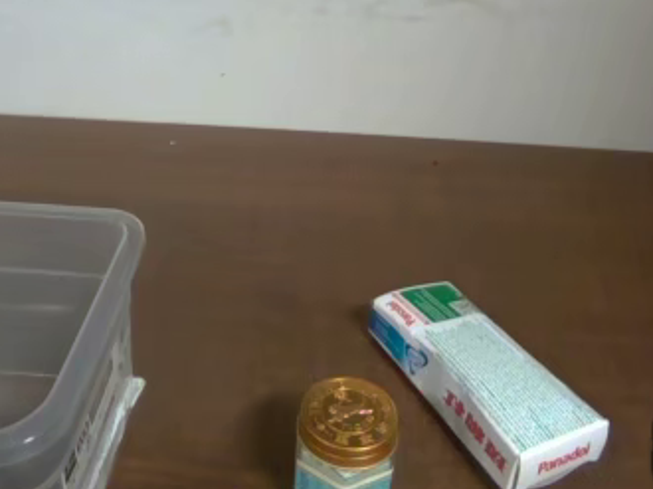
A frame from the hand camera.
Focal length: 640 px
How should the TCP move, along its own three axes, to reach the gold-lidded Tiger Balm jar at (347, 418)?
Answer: Right by 2.1 cm, then down by 10.8 cm, then forward by 12.2 cm
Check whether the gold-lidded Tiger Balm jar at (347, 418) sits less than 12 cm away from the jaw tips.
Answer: No
